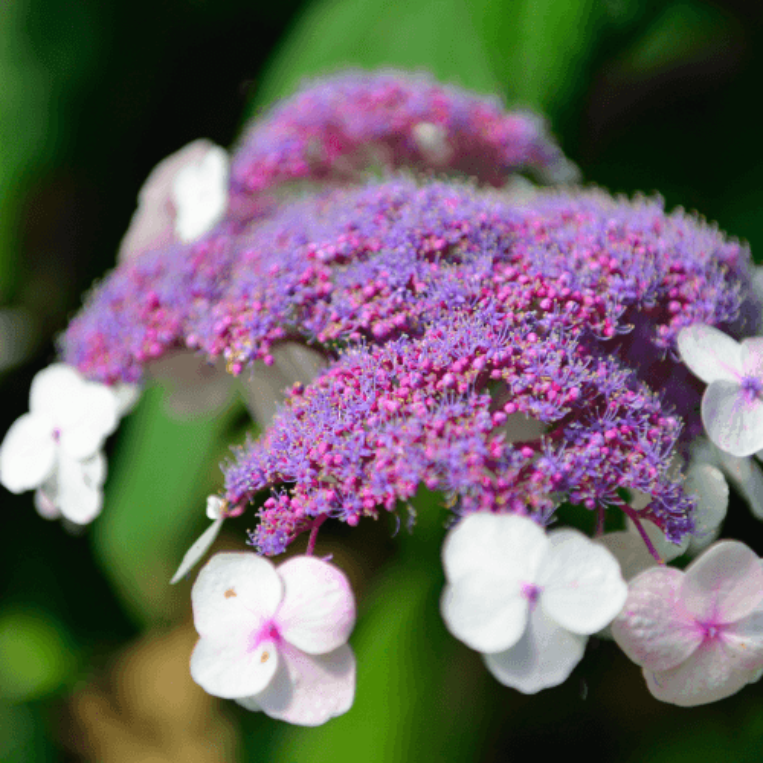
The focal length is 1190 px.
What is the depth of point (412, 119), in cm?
28.3
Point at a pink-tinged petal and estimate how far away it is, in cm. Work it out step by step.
Pixel: (656, 621)
Endpoints: (652, 568), (659, 669)
Size in pixels = sqrt((659 - 652)^2 + (669 - 568)^2) = 101 px
True size: about 1.6 cm
Depth = focal length * true size / size in pixels = 1190 * 1.6 / 101 = 18.9 cm
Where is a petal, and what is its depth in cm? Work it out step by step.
Pixel: (698, 678)
Endpoints: (649, 688), (748, 670)
Size in pixels = sqrt((748 - 649)^2 + (688 - 670)^2) = 101 px
True size: about 1.6 cm
Depth = focal length * true size / size in pixels = 1190 * 1.6 / 101 = 18.9 cm
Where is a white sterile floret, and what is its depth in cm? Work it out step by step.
Pixel: (527, 595)
Endpoints: (444, 545), (589, 634)
Size in pixels = sqrt((589 - 444)^2 + (634 - 545)^2) = 170 px
True size: about 2.5 cm
Depth = focal length * true size / size in pixels = 1190 * 2.5 / 170 = 17.5 cm
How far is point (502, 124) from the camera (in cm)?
28.7
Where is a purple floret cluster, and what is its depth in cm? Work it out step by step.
Pixel: (434, 318)
Endpoints: (98, 287), (751, 330)
Size in pixels = sqrt((751 - 98)^2 + (330 - 287)^2) = 654 px
True size: about 11.6 cm
Depth = focal length * true size / size in pixels = 1190 * 11.6 / 654 = 21.1 cm
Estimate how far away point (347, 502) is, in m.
0.184
